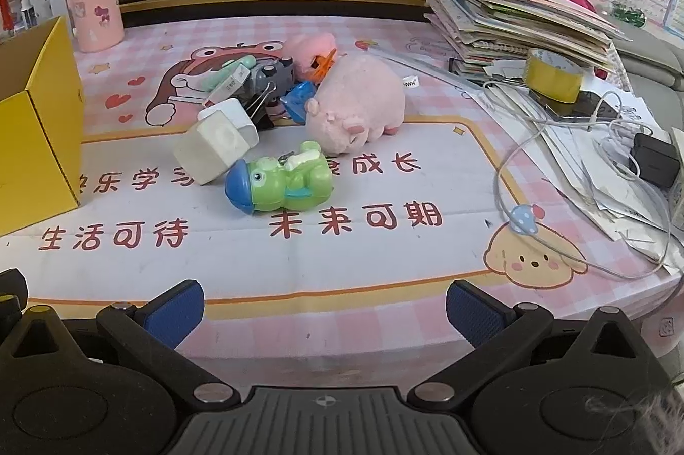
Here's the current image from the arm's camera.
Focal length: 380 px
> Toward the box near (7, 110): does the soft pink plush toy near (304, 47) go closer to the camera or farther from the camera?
closer
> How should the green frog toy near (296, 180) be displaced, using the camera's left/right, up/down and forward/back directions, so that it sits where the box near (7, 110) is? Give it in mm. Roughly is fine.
left by 209 mm, then up by 51 mm, then back by 71 mm
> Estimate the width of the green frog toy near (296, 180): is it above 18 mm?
yes
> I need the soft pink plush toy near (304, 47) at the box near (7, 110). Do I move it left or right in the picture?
left
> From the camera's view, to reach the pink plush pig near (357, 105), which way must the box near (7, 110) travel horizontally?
right
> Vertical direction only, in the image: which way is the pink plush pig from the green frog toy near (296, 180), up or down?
up
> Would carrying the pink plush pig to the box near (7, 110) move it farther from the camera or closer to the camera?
closer
